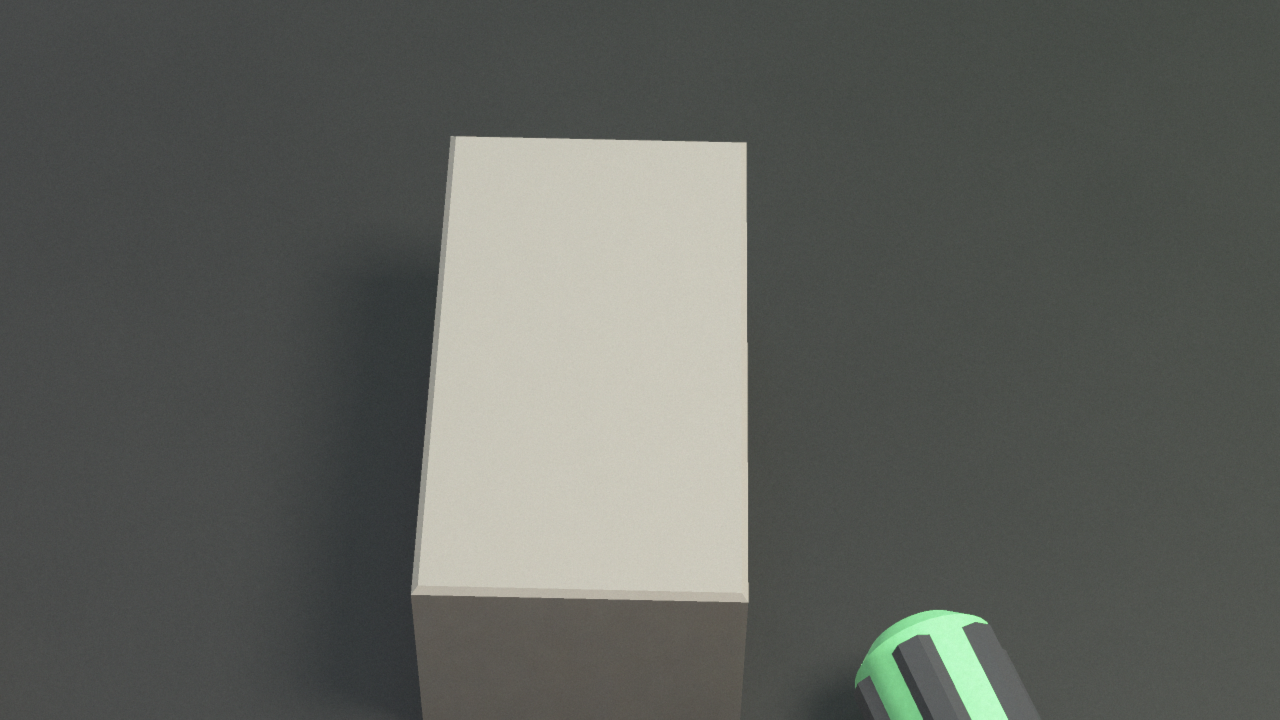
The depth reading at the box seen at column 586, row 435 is 34.6 cm.
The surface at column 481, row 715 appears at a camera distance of 35.3 cm.
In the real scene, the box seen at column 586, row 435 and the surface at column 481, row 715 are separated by 3.8 cm, point to point.
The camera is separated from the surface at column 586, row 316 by 35.8 cm.
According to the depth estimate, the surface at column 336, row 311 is 39.8 cm from the camera.
